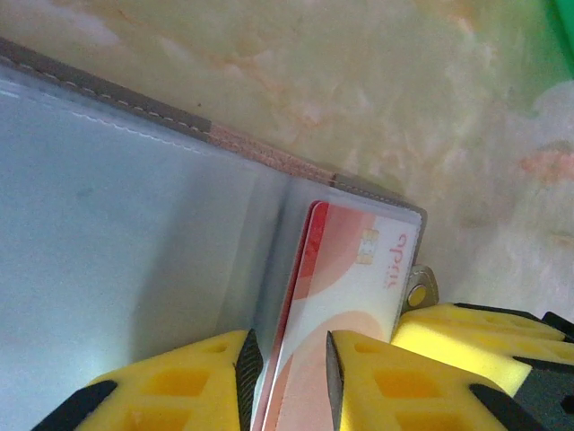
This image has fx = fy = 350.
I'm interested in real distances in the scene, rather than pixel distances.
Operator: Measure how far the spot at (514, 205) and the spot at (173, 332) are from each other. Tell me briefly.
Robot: Approximately 21.7 cm.
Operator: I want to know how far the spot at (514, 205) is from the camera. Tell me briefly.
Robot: 21.6 cm from the camera.
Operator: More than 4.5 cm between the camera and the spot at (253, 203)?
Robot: Yes.
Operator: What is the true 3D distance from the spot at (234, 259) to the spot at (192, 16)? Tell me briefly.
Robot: ~5.6 cm
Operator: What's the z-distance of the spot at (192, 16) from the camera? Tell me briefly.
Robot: It's about 7.8 cm away.
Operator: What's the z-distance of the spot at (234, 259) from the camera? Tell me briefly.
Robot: 8.6 cm, roughly.
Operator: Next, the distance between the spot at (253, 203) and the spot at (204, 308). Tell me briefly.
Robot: Estimated: 2.8 cm.
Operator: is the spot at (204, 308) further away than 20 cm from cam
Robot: No.
